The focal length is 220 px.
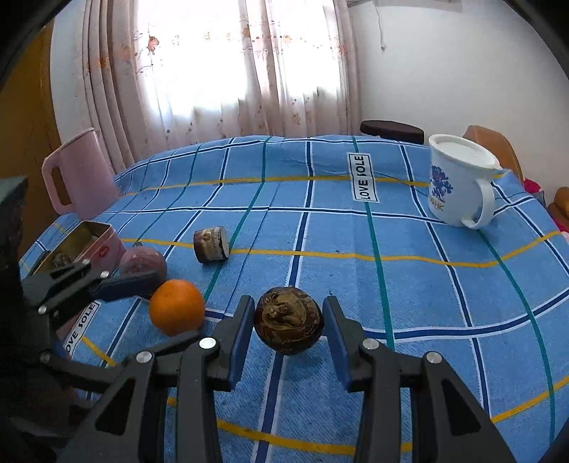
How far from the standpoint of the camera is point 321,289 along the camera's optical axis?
0.564 ft

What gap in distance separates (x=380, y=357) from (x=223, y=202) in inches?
11.54

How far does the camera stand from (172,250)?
0.774 ft

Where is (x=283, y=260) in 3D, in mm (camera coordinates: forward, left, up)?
(204, 3, -15)

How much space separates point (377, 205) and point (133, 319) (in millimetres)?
311

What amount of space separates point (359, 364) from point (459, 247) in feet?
0.682

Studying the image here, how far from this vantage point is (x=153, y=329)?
0.511 feet

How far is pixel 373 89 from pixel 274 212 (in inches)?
95.29

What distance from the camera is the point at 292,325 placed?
0.108 m

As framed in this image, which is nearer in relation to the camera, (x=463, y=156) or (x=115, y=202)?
(x=463, y=156)

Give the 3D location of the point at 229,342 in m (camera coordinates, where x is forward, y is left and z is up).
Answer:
(0.080, 0.023, -0.039)

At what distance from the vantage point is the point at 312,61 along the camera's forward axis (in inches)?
53.70

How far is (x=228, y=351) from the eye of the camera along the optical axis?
2.94 inches

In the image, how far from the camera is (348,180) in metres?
0.305

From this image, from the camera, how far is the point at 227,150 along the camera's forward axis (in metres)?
0.371

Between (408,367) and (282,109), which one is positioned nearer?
(408,367)

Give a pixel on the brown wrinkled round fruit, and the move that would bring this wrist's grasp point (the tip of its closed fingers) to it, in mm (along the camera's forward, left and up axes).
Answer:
(288, 321), offset (-21, 0, -3)

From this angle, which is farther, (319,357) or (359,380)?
(319,357)
